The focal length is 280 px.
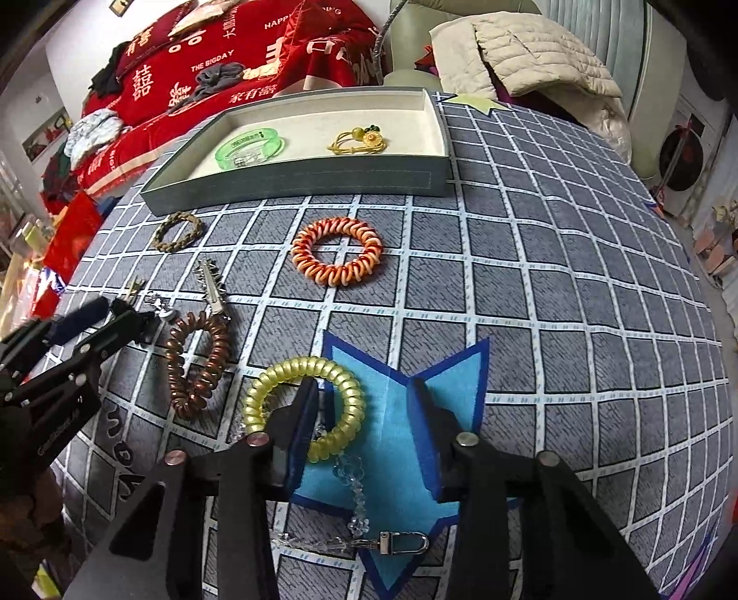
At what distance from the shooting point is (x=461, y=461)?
0.231 ft

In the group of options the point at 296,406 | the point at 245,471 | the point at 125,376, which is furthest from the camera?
the point at 125,376

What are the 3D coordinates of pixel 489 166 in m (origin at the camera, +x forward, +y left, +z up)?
(0.218, -0.119, 0.138)

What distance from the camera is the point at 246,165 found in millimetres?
242

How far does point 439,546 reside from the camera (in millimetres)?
90

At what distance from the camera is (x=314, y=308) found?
0.511 ft

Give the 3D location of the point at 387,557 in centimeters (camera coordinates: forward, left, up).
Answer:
(9.0, -1.2, -10.5)

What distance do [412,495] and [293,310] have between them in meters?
0.113

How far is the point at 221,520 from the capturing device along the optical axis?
45 mm

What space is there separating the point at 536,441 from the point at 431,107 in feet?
1.028

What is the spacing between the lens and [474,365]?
0.432 ft

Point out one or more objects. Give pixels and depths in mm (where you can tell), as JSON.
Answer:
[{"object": "yellow coil tie", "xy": [276, 374]}, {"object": "green bangle", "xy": [249, 145]}, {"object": "checked table", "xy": [553, 300], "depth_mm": 145}, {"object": "clear bead chain", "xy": [352, 475]}]

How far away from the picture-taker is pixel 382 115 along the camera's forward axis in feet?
0.942

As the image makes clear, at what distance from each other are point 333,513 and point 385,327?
95 mm

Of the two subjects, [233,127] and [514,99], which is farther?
[514,99]

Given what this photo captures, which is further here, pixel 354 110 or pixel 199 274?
pixel 354 110

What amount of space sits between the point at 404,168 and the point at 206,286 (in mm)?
156

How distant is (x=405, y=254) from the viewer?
6.69 inches
